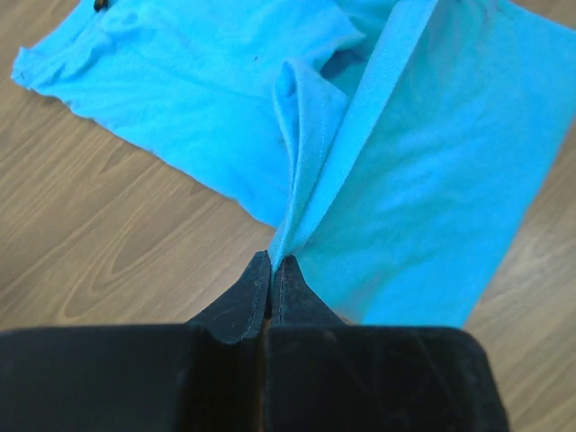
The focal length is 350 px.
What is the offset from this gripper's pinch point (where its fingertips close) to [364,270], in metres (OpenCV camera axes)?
(0.058, 0.018, 0.095)

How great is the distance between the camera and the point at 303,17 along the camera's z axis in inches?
11.18

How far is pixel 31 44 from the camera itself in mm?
337

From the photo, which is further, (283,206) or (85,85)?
(85,85)

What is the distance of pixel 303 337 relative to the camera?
33mm

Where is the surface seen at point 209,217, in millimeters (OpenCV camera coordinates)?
(-67, -3, 289)

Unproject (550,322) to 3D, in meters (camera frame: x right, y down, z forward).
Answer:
(0.180, 0.070, 0.242)

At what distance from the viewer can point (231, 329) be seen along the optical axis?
0.071 m

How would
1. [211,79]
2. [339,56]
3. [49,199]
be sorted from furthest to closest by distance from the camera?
[49,199] > [211,79] > [339,56]

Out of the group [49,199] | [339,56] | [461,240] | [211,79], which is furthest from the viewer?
[49,199]

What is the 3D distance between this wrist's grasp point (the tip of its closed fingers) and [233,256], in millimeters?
139

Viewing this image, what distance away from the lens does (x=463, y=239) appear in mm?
246

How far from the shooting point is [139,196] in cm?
30.1

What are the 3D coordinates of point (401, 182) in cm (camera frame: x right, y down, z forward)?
(7.8, -2.7, 24.7)

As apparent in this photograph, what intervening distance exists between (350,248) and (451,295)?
3.03 inches

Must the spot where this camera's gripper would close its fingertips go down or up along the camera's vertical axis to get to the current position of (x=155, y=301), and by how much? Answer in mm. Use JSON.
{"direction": "down", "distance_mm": 49}

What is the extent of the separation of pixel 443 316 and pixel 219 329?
0.212m

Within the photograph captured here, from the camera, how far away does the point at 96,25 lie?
0.316 meters

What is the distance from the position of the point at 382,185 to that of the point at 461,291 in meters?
0.092

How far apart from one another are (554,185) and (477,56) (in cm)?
10.9

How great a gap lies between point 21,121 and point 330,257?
1.041 feet

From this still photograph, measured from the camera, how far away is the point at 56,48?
0.327 meters

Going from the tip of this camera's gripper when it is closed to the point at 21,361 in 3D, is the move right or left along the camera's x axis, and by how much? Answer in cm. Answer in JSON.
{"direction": "left", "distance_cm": 1.9}

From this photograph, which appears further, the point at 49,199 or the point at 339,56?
the point at 49,199

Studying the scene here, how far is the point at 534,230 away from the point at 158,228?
0.947ft

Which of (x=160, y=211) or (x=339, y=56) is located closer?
(x=339, y=56)

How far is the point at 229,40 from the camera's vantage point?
11.67 inches
